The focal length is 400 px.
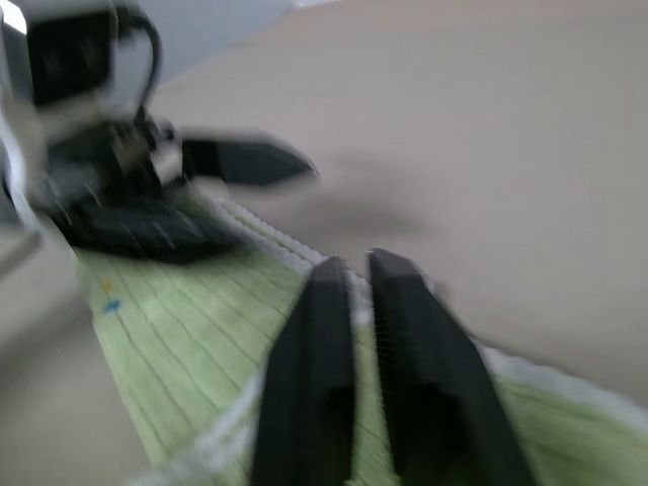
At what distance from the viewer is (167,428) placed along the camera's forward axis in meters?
0.176

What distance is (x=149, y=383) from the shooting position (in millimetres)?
198

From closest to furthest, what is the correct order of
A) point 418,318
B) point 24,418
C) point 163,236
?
point 418,318, point 163,236, point 24,418

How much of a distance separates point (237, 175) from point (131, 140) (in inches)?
2.06

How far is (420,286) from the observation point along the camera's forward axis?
7.8 centimetres

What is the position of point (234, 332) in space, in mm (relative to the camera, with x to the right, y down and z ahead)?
(-42, 45, 201)

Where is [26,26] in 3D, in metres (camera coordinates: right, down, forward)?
(-0.106, -0.078, 0.143)

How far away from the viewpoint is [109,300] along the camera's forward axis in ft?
0.856

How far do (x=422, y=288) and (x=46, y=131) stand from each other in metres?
0.179

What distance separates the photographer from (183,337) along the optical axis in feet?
0.691

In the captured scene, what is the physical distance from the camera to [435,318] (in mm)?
71

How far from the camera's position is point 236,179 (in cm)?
19.8

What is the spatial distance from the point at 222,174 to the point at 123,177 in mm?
46

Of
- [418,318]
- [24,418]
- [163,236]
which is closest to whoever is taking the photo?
[418,318]

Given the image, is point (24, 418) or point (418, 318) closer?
point (418, 318)

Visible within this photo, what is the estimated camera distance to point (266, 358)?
68 mm

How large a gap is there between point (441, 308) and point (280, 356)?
0.031 meters

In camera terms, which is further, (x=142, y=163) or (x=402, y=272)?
(x=142, y=163)

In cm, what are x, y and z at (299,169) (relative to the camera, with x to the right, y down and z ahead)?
(-0.9, -3.3, 18.3)

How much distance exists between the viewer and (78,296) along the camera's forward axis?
11.05 inches

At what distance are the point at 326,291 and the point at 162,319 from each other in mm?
179

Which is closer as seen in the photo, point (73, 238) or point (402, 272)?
point (402, 272)

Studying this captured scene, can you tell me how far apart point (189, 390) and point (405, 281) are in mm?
147
